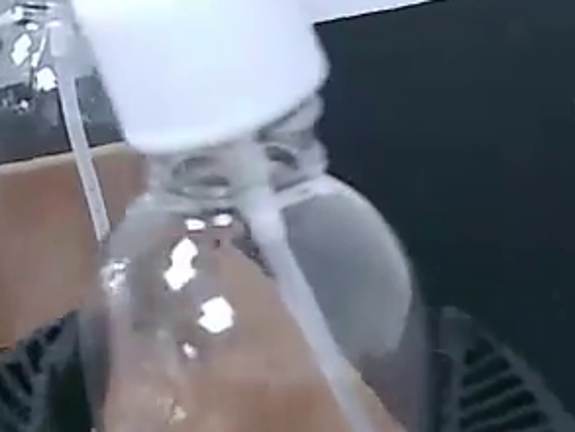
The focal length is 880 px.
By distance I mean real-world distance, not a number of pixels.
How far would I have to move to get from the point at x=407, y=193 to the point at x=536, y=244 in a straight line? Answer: 3.9 cm
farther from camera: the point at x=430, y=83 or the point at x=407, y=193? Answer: The point at x=430, y=83
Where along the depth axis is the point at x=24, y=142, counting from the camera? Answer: 15.6 cm
